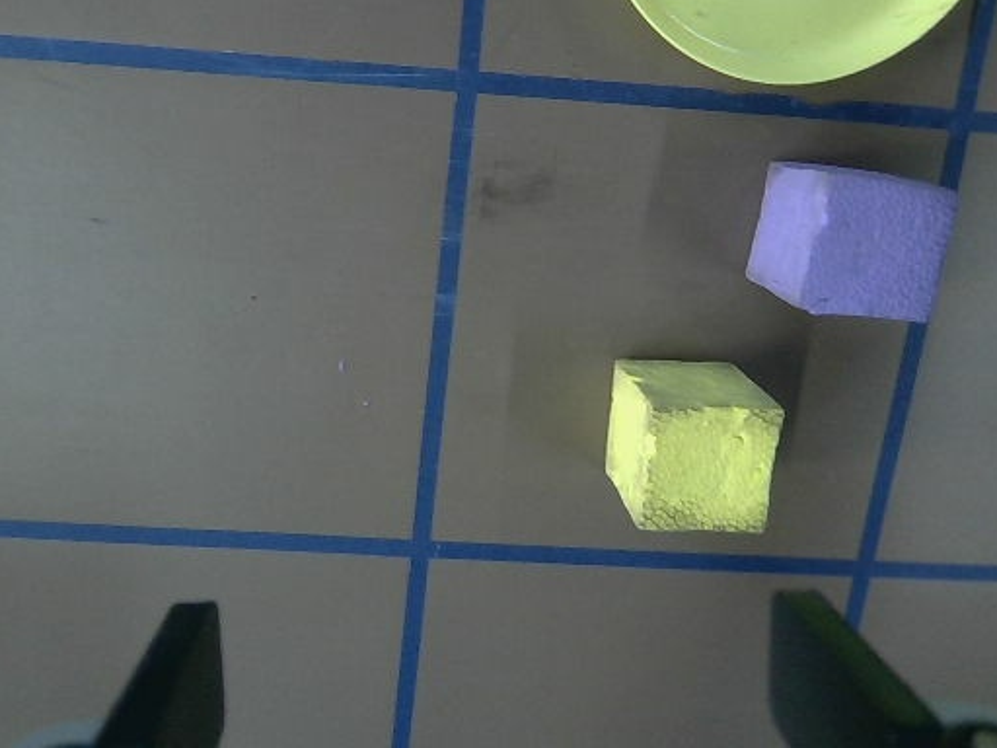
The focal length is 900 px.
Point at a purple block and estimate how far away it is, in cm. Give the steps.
Position in the image: (851, 242)
Edge pixels: (835, 312), (866, 171)
Size in pixels = √((866 - 835)² + (312 - 171)²) = 144 px
True size ≈ 6.0 cm
Depth = focal length · true size / size in pixels = 900 · 6.0 / 144 = 37.5 cm
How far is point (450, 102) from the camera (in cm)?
41.3
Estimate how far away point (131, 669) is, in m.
0.48
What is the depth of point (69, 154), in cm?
41.1
